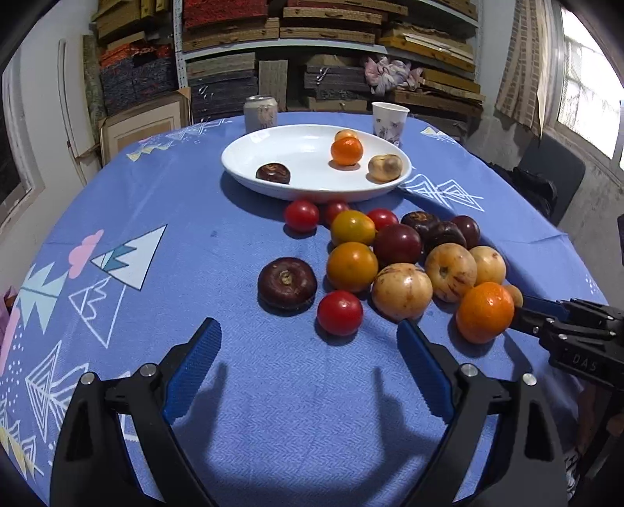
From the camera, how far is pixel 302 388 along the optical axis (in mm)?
129

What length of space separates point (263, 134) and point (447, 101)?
55.80 inches

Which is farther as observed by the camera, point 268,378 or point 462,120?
point 462,120

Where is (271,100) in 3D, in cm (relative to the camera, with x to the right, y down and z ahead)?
(-6.7, -29.0, 37.2)

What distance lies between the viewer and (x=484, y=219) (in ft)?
0.830

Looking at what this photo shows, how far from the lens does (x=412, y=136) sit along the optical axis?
0.479m

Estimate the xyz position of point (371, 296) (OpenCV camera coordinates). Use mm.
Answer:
(45, 28, 165)

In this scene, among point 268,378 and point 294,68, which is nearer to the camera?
point 268,378

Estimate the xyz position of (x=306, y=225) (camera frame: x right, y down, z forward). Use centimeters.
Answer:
(-0.2, -2.8, 21.5)

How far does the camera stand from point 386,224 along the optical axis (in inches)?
8.08

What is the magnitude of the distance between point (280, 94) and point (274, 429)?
1473 millimetres

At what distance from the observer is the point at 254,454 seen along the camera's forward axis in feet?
0.319

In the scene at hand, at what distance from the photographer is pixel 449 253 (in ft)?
0.530

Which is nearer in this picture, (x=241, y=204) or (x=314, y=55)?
(x=241, y=204)

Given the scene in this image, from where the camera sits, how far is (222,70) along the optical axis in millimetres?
966

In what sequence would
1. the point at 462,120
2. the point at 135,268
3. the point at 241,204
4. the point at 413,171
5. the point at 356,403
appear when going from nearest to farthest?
the point at 356,403, the point at 135,268, the point at 241,204, the point at 413,171, the point at 462,120

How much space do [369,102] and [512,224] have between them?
1.289 metres

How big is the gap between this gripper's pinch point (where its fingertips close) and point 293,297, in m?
0.031

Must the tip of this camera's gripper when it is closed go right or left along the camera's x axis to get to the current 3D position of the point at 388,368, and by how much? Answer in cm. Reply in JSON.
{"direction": "right", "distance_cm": 5.2}

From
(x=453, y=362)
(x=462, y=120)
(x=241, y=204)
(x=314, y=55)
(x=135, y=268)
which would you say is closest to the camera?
(x=453, y=362)

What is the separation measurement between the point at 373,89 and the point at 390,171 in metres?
1.206

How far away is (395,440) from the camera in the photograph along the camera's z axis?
100 millimetres

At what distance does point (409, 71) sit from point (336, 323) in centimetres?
156.9

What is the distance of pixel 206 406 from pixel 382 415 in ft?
0.347

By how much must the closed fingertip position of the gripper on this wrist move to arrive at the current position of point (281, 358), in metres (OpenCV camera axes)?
(-0.017, 0.030, 0.012)

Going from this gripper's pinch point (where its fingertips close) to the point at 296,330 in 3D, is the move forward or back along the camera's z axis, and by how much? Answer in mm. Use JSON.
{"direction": "forward", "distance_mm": 28}

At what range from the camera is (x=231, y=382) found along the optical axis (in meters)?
0.129
